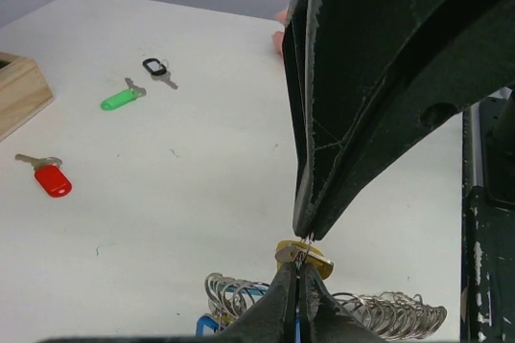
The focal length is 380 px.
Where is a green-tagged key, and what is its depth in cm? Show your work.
Pixel: (132, 92)
Edge pixels: (101, 102), (136, 86)
Span in pixels = √((136 − 101)² + (102 − 86)²) = 38 px
Actual span ≈ 4.9 cm
Distance = focal length × actual span / span in pixels = 380 × 4.9 / 38 = 49.0 cm
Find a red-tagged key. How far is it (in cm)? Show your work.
Pixel: (50, 176)
Edge pixels: (37, 179), (58, 159)
Span in pixels = √((58 − 37)² + (179 − 159)²) = 29 px
Actual span ≈ 3.0 cm
Distance = focal length × actual span / span in pixels = 380 × 3.0 / 29 = 39.3 cm
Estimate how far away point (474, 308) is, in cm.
30.1
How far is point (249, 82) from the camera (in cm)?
50.1
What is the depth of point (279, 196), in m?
0.370
